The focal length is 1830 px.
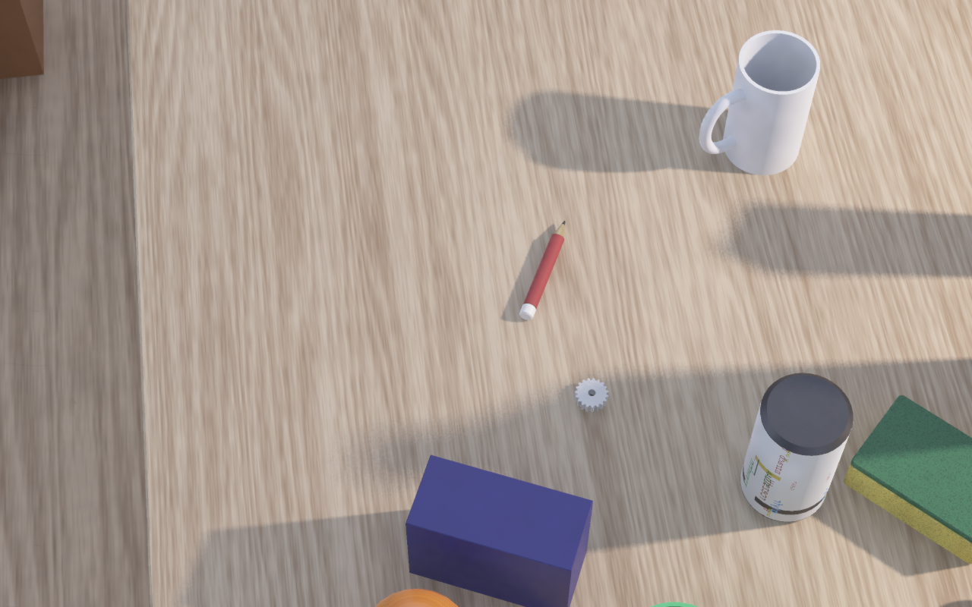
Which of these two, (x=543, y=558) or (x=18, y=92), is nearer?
(x=543, y=558)

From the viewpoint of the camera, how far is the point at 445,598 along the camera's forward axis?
1.29 metres

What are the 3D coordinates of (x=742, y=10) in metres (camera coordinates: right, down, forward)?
(0.230, -0.263, 1.646)

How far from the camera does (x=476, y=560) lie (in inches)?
51.41

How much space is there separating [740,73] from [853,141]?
15.5 centimetres

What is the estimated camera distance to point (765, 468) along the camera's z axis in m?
1.33

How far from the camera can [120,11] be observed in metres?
2.55

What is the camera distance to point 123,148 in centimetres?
243.1

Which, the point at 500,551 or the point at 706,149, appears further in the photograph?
the point at 706,149

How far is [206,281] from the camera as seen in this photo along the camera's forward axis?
1497 mm

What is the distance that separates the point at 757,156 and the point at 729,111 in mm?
45

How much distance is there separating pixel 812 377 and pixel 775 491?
9.3cm

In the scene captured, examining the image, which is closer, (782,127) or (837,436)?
(837,436)

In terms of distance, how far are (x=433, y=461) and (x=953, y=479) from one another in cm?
38.9

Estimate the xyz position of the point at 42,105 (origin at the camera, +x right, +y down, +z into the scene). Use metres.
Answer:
(-0.596, -0.267, 2.467)

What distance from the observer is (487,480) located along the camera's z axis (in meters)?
1.31

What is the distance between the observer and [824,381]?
51.66 inches

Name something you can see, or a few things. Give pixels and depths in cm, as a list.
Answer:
- block [497, 535]: 128.4 cm
- marker [543, 274]: 148.8 cm
